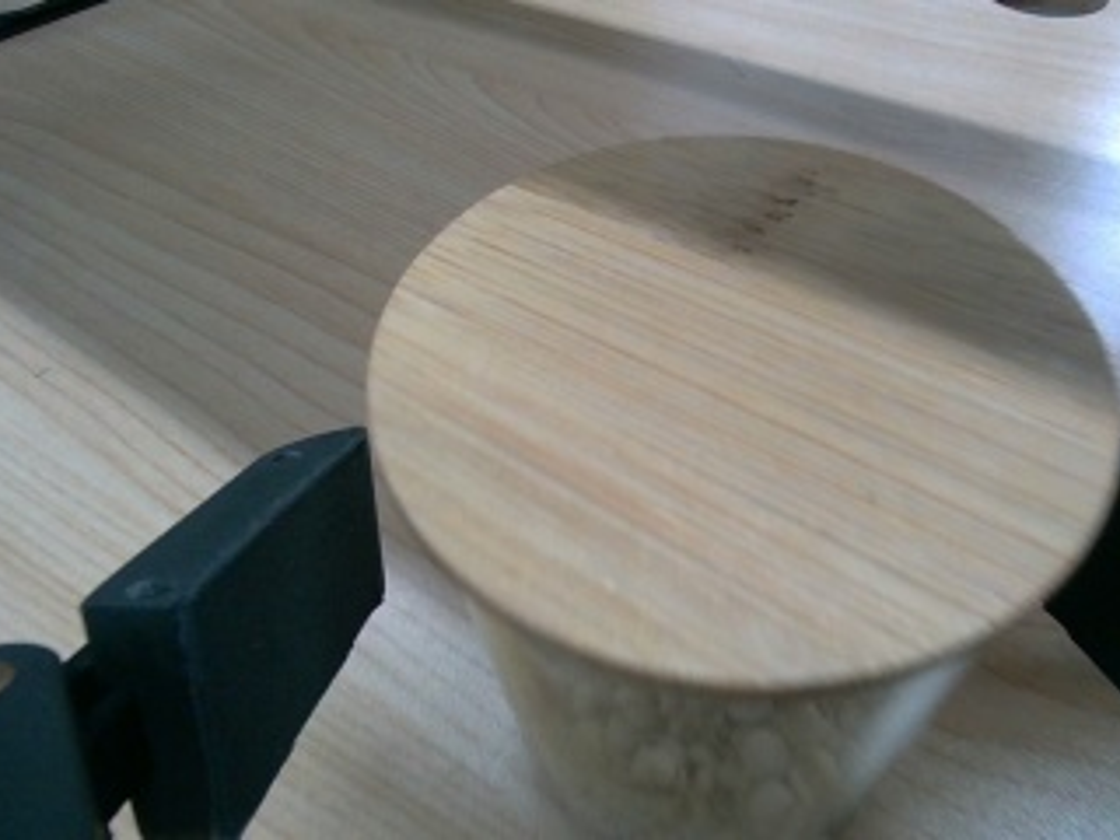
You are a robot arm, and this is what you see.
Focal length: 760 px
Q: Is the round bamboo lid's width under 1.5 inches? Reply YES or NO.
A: NO.
